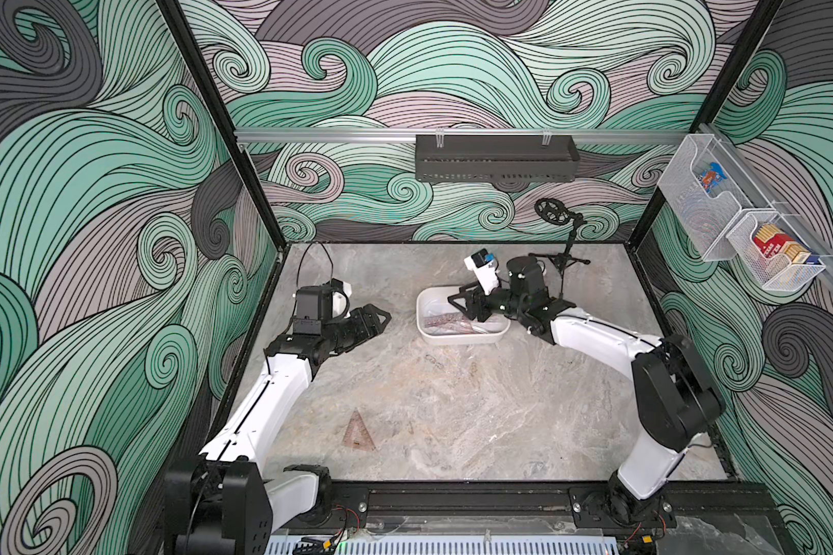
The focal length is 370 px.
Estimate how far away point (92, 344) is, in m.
0.600
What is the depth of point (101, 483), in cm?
61.5
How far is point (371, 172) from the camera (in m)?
1.088
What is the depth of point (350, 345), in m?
0.755
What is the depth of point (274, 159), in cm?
104.6
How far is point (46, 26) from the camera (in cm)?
53.4
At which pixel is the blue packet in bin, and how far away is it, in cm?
(709, 180), 85.7 cm
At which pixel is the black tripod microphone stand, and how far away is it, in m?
(556, 212), 0.984 m
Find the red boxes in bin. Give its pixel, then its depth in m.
(770, 240), 0.677 m
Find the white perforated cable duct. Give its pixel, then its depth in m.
(578, 545), 0.711 m
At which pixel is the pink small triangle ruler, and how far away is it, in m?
(357, 434), 0.846 m
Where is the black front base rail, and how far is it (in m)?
(707, 500), 0.766 m
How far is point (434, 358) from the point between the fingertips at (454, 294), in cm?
20.3
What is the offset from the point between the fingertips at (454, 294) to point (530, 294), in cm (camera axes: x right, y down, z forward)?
13.8, -1.1, -16.8
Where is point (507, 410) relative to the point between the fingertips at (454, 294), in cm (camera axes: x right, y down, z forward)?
12.6, 27.4, 0.8
